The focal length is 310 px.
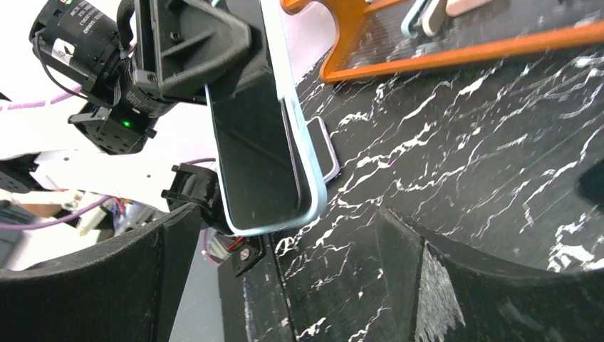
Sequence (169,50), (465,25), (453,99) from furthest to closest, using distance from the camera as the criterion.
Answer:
(465,25), (453,99), (169,50)

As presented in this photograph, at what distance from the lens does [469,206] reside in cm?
30.2

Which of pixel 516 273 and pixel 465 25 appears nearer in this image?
pixel 516 273

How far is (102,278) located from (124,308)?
0.046ft

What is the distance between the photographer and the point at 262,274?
46.1 centimetres

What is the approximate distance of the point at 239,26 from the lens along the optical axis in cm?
16.9

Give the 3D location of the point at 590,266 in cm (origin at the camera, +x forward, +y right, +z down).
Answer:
(22.1, 20.8, 6.6)

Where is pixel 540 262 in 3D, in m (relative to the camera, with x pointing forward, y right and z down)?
(0.241, 0.188, 0.070)

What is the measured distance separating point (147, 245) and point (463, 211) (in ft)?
0.96

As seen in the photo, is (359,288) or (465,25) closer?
(359,288)

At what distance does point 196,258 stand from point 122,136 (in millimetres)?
364

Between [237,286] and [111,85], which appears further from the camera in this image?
[237,286]

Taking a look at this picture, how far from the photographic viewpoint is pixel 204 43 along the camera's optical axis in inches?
7.66

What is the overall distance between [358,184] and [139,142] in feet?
0.89

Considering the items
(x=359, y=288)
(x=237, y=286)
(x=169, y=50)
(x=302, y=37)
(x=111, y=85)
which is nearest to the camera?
(x=169, y=50)

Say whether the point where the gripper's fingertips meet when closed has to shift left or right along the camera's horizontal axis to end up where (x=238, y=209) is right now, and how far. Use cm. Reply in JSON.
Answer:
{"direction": "left", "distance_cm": 3.0}

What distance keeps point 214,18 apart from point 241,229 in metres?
0.13

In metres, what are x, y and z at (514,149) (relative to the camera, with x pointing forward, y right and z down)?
(0.299, 0.207, -0.024)

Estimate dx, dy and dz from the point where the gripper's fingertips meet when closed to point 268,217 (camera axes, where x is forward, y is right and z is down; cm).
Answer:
(1.8, -1.0, 0.6)

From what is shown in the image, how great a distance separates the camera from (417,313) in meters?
0.10

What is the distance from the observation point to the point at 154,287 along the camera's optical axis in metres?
0.10

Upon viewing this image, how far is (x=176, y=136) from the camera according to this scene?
73.0 centimetres

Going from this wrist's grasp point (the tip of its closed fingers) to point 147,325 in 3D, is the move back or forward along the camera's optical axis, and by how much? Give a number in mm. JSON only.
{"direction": "back", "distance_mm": 53}

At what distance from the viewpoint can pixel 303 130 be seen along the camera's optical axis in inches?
6.16

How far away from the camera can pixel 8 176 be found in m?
0.42

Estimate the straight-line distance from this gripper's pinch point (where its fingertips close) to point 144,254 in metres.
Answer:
0.07

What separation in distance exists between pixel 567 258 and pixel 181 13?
1.098 ft
